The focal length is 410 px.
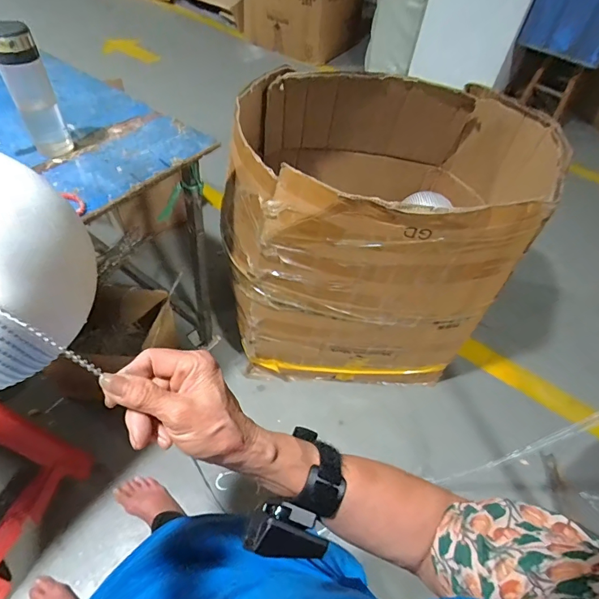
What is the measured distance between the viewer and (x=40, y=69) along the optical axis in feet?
2.232

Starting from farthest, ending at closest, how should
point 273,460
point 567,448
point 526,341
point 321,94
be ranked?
point 526,341 > point 567,448 > point 321,94 > point 273,460

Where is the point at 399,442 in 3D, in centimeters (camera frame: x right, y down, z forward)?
(31.2, 44.4, 126.4)

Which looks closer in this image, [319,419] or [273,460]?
[273,460]

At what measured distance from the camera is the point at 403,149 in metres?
1.390

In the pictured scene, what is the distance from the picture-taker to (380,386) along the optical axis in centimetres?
133.2

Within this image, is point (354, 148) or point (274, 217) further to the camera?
point (354, 148)

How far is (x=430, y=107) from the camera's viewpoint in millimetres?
1195

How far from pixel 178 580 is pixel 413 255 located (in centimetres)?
68.2

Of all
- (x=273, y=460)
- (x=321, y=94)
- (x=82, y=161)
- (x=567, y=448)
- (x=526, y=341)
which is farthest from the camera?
(x=526, y=341)

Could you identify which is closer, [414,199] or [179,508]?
[179,508]

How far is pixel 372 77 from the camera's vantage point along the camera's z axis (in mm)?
1097

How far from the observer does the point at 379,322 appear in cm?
100.0

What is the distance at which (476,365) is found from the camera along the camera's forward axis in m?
1.438

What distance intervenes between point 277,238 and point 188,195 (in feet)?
0.814

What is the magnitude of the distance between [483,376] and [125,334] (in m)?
1.192

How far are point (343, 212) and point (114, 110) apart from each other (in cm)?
56.9

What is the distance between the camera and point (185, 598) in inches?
21.57

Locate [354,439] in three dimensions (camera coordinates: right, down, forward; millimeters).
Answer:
(165, 418, 1218)

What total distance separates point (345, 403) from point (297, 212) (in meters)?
0.710

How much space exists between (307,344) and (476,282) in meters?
0.473

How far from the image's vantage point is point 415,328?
41.58 inches

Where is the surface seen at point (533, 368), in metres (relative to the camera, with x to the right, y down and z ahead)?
(0.898, 0.265, 1.566)
